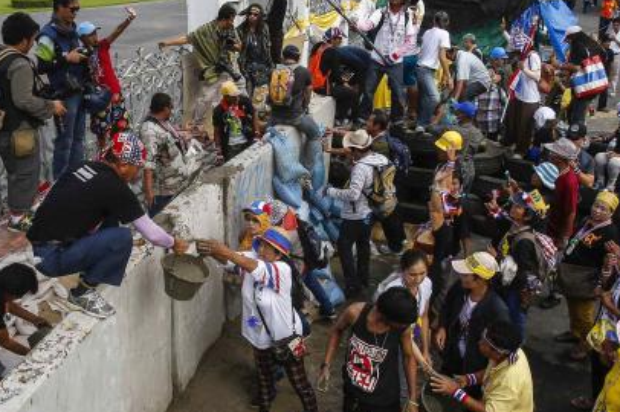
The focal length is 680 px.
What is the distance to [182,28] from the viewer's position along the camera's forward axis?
20913 mm

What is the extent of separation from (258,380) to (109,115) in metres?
3.51

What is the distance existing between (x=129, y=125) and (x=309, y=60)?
4359 mm

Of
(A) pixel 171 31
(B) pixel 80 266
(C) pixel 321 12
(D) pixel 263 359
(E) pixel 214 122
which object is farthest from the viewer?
(A) pixel 171 31

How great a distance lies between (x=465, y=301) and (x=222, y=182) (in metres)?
2.44

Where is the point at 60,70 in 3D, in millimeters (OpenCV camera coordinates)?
(-2474, -1333, 6484)

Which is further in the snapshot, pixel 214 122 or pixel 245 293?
pixel 214 122

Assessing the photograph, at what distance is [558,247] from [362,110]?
415 centimetres

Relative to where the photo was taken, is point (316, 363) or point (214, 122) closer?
point (316, 363)

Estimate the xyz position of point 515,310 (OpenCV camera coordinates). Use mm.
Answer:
(1665, 857, 5801)

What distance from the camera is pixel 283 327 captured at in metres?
4.91

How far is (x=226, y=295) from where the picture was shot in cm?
669

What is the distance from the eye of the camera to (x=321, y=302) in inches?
277

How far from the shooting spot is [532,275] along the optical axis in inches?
226

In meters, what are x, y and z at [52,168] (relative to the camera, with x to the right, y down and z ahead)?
(-2.77, -0.40, 7.06)

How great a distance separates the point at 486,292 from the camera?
4.98 m

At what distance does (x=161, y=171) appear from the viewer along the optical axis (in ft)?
22.6

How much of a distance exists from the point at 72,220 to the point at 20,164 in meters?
2.16

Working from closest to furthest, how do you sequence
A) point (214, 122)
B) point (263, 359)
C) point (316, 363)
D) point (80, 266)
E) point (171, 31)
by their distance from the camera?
point (80, 266) → point (263, 359) → point (316, 363) → point (214, 122) → point (171, 31)

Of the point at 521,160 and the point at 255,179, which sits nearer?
the point at 255,179

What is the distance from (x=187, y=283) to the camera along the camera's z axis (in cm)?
494

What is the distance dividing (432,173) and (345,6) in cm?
872

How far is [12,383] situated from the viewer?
332 centimetres
